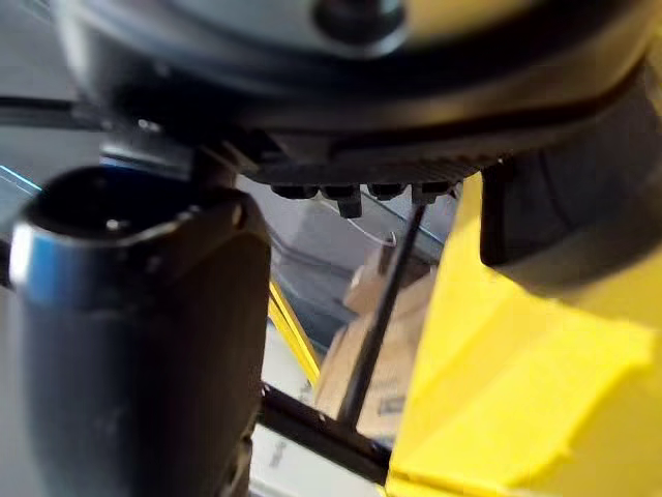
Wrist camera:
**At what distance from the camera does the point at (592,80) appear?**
Looks like 2.0 inches.

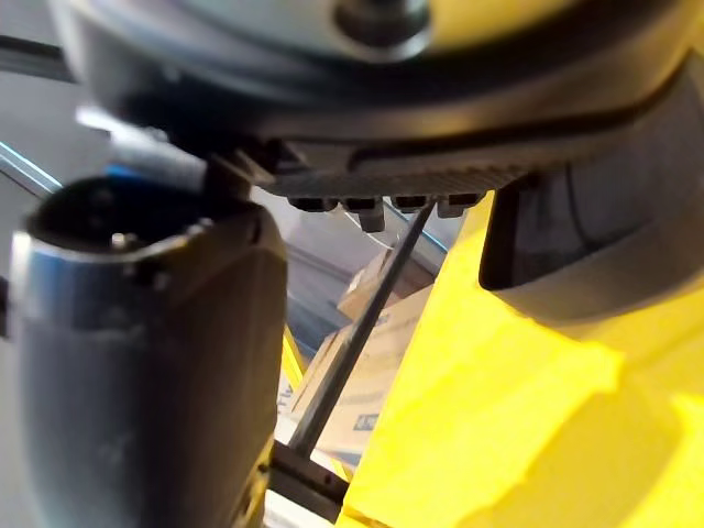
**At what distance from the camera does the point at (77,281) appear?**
Looks like 1.4 inches.

